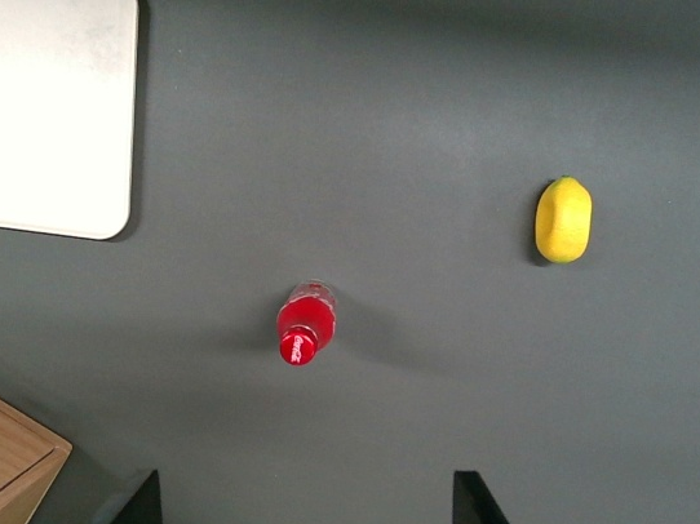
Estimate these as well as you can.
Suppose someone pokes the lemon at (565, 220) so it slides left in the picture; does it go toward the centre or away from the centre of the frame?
toward the centre
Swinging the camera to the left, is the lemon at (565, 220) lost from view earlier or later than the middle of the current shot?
earlier
